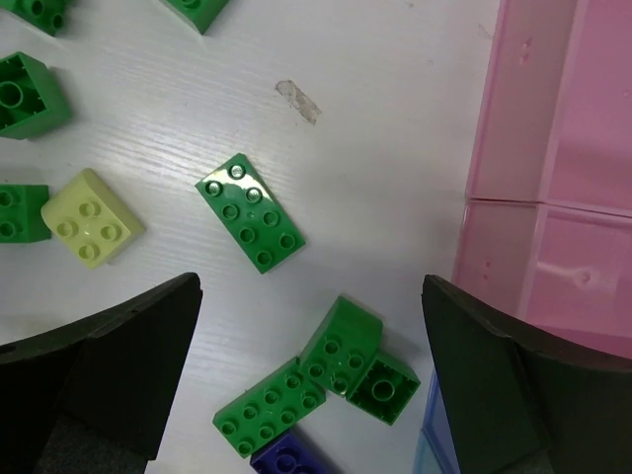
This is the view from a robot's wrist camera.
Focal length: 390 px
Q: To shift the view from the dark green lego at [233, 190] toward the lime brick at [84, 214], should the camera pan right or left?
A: left
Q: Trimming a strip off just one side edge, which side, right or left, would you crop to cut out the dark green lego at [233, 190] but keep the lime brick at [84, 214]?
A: right
